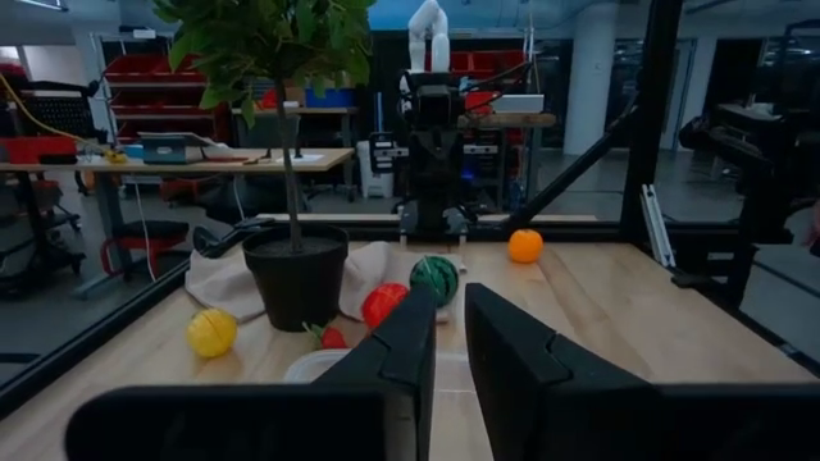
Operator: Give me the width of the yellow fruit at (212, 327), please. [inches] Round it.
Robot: I'd put it at 2 in.
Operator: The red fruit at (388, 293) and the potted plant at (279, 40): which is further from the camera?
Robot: The red fruit, by depth.
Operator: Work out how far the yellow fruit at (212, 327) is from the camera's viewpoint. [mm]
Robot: The depth is 415 mm.
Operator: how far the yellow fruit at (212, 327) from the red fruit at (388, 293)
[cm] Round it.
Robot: 18 cm
